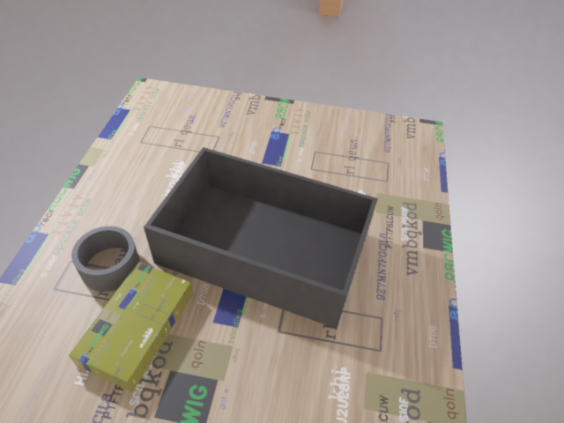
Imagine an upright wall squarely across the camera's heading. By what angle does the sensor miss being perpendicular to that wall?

41 degrees

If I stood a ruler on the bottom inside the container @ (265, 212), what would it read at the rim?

3.5 in

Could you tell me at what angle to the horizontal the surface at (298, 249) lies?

0 degrees

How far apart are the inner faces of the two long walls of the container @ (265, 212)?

7.1 in

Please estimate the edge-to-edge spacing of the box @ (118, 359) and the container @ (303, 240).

1.0 in

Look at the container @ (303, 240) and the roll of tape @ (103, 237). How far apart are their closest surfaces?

0.9 in

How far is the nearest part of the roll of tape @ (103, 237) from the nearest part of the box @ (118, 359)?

0.3 in

